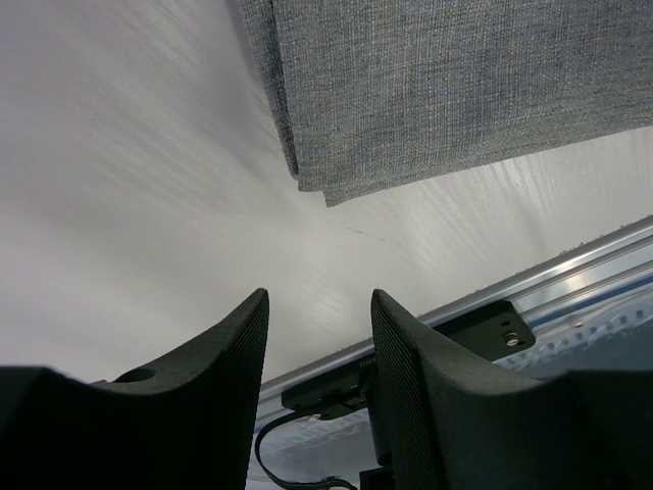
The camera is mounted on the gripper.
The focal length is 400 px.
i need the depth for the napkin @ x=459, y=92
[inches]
5.6 in.
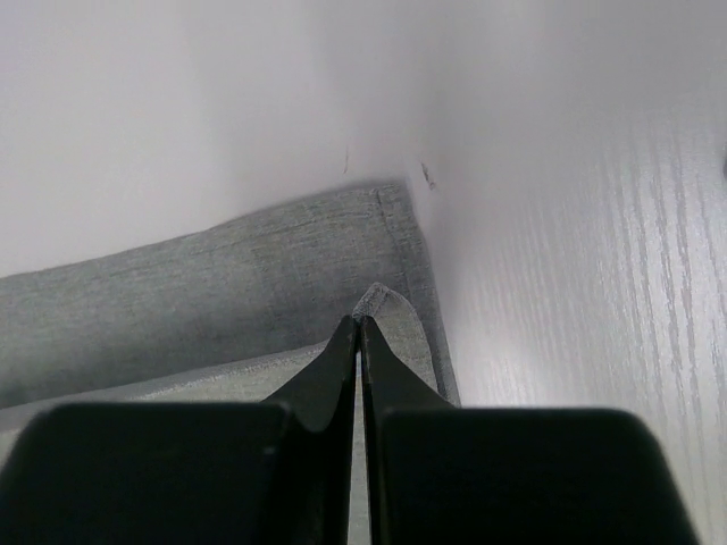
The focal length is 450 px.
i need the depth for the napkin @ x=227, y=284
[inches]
8.5 in.
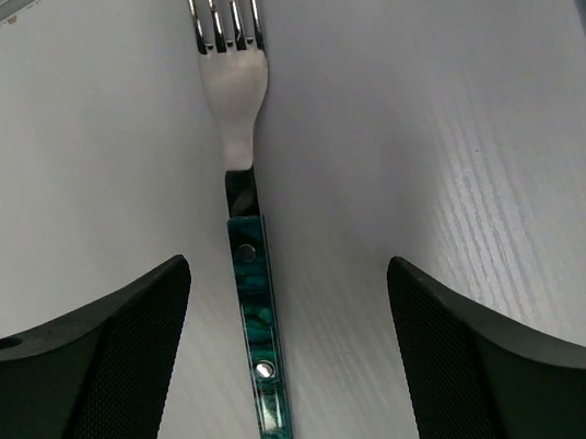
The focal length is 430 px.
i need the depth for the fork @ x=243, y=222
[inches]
5.8 in.
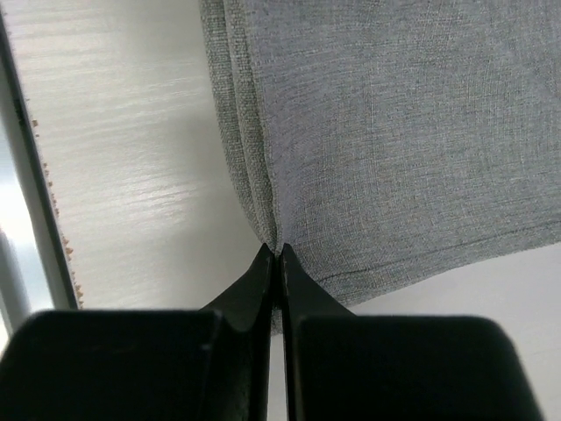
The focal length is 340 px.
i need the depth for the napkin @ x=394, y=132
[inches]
6.3 in.
